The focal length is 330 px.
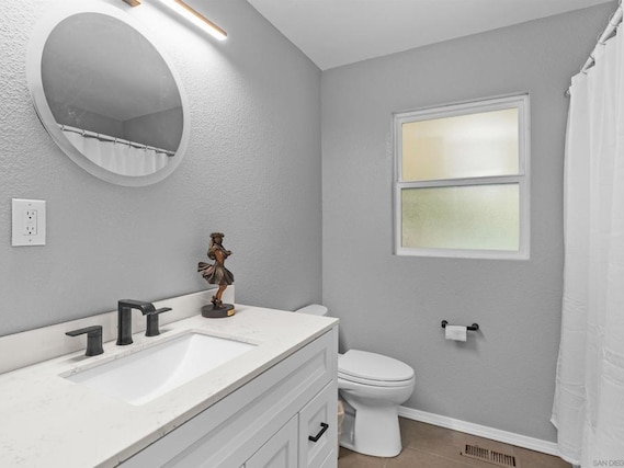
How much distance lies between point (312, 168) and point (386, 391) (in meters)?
1.50

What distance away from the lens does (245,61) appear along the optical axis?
5.59 feet

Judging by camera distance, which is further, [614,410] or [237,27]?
[237,27]

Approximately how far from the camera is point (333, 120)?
8.20 ft

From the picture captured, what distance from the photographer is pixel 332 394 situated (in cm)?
129

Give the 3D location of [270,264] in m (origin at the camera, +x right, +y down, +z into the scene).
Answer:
(-0.25, 0.18, 1.92)

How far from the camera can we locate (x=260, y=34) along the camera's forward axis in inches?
72.4

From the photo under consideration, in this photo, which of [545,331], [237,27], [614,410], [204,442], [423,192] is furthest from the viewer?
[423,192]

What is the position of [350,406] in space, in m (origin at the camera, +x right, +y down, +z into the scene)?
(0.23, 1.05, 2.04)

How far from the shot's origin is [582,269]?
1.65 m

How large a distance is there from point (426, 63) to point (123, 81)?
1.89 m

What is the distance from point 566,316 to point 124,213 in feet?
6.75

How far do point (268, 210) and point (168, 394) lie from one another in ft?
4.19

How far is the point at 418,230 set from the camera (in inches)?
93.0

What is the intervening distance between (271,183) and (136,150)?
85 centimetres

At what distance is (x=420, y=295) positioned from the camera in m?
2.25

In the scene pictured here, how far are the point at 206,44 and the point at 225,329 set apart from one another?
1.22 meters

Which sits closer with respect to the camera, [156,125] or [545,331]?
[156,125]

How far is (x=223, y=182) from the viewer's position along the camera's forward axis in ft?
5.07

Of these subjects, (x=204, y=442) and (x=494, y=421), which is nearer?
(x=204, y=442)

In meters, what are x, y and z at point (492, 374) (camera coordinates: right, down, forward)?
(1.10, 0.85, 2.07)

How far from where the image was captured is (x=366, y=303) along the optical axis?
2.40 m

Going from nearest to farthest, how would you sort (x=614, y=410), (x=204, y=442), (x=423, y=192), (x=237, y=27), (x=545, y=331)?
(x=204, y=442) < (x=614, y=410) < (x=237, y=27) < (x=545, y=331) < (x=423, y=192)
